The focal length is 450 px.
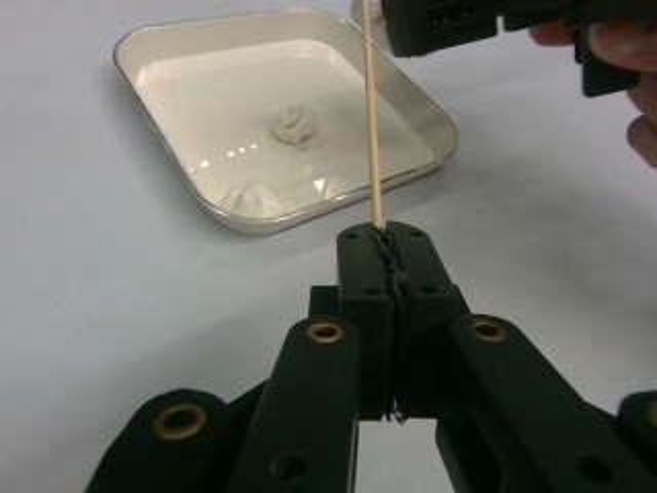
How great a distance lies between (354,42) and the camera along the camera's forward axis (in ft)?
0.958

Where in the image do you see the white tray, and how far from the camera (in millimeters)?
(436, 114), 257 millimeters

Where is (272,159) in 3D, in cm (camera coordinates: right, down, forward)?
(-2.9, -4.5, 23.2)

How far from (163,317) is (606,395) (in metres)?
0.189

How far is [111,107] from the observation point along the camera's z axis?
234 mm

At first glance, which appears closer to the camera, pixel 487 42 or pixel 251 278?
pixel 251 278

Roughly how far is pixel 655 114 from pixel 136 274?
209 mm

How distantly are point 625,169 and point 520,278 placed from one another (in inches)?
5.64

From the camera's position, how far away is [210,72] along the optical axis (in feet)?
0.861

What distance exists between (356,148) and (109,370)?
0.163 m

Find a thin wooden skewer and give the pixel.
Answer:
(372, 114)

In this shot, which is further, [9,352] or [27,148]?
[27,148]

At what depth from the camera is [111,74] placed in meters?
0.249

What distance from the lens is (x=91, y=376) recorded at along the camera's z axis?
0.510ft

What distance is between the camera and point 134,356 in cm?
16.2

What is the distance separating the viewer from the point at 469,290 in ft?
0.683

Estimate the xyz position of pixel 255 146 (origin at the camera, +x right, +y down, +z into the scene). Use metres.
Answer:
(-0.038, -0.052, 0.235)

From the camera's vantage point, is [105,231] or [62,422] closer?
[62,422]

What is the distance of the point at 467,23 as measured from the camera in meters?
0.154
